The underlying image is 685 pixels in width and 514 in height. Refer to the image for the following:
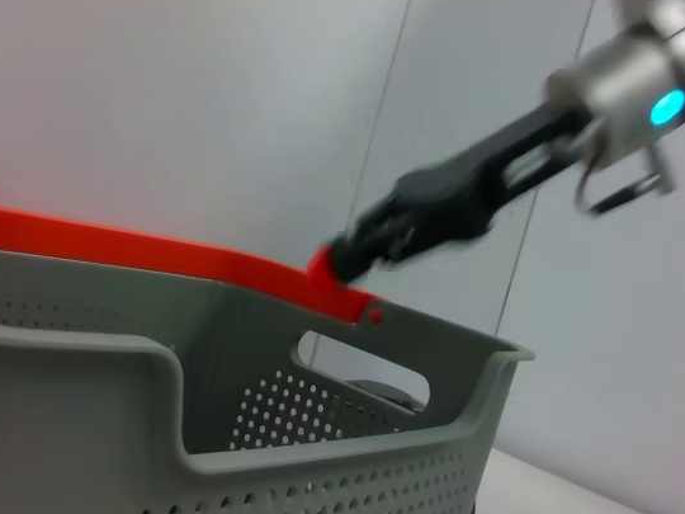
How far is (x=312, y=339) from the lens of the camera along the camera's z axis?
706 mm

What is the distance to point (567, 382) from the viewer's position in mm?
951

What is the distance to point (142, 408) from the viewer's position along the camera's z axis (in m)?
0.21

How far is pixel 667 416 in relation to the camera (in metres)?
0.89

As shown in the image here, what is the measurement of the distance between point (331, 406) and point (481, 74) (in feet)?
1.41

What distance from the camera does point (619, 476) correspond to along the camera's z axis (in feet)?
2.99

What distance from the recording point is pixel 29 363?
18.2cm

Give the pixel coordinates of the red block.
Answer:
(321,267)

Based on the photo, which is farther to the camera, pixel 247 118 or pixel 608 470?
pixel 608 470

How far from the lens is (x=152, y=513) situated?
0.740 feet

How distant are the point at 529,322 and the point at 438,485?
0.65 meters

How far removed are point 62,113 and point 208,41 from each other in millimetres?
117

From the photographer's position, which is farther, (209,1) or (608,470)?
(608,470)

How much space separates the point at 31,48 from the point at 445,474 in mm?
319

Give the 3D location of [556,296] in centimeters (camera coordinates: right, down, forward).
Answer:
(26.6, 4.9, 96.4)

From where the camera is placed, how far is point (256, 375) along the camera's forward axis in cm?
54.2

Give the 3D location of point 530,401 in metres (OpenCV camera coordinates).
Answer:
(0.237, 0.182, 0.976)

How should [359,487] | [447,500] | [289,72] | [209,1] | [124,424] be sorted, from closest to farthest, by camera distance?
[124,424] → [359,487] → [447,500] → [209,1] → [289,72]
